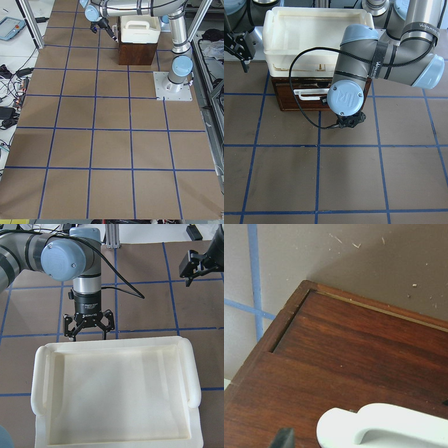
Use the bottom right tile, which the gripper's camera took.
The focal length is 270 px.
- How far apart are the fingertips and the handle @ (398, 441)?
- I'd put it at 1.6 centimetres.
